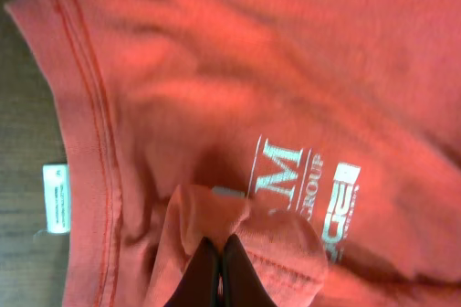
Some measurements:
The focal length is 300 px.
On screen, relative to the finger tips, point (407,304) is lower.
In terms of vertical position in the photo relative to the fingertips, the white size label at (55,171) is further up.
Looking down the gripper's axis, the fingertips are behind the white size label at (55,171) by 6 cm.
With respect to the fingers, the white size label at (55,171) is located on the left.
